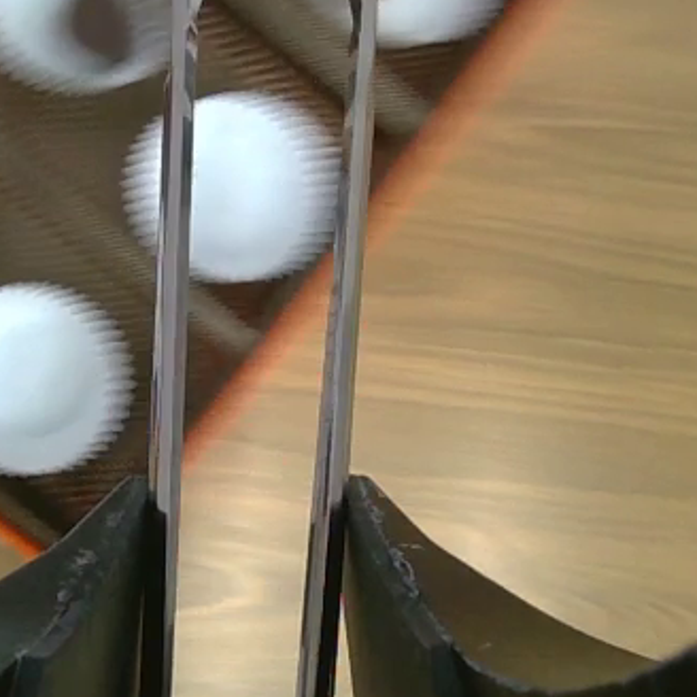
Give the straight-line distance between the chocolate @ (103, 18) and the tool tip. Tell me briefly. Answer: roughly 23.9 cm
